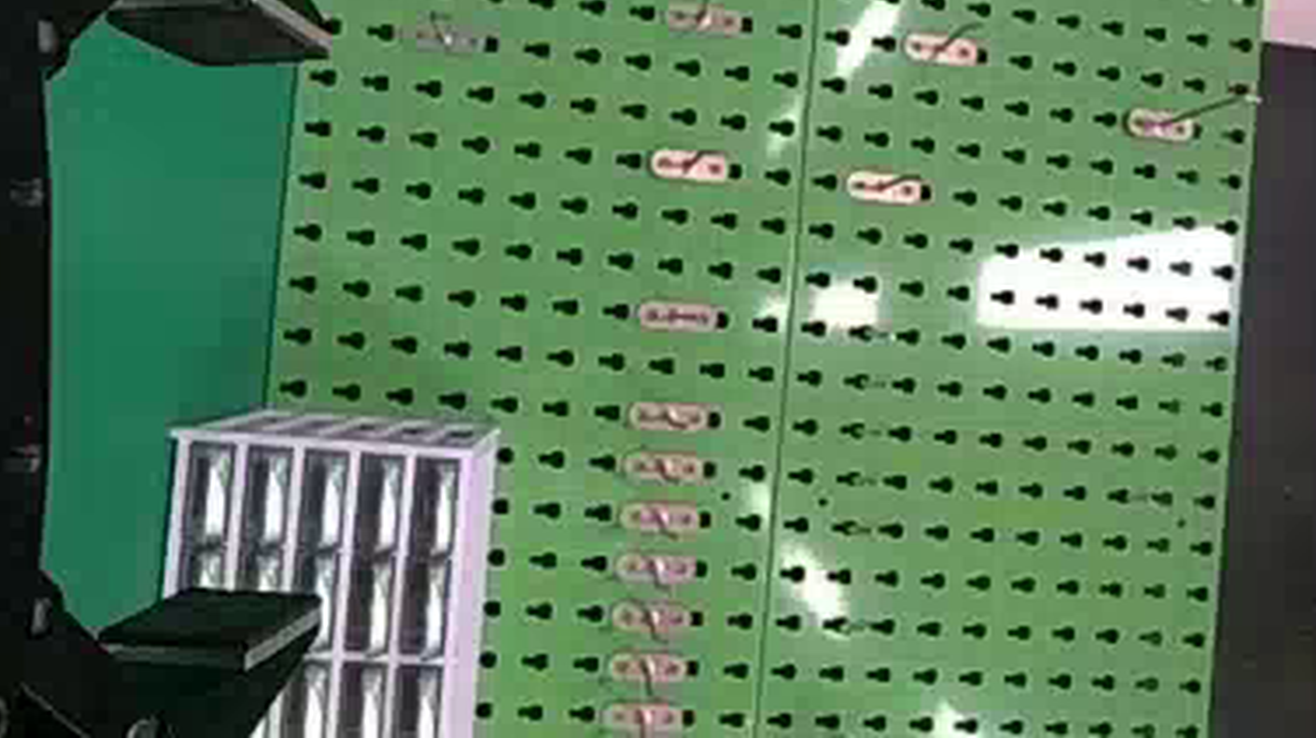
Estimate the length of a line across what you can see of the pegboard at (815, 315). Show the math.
Actual span ≈ 99.5 cm
Opposite edges: (278, 313), (1234, 318)
Span in the image = sqrt((1234 - 278)^2 + (318 - 313)^2) = 956 px
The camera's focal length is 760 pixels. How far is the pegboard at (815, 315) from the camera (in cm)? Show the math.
Depth = focal length * actual span / span in the image = 760 * 99.5 / 956 = 79.1 cm
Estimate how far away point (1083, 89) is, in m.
0.79
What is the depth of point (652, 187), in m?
0.75
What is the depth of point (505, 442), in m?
0.73
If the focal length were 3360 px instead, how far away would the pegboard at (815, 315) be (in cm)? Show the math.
Depth = focal length * actual span / span in the image = 3360 * 99.5 / 956 = 349.7 cm
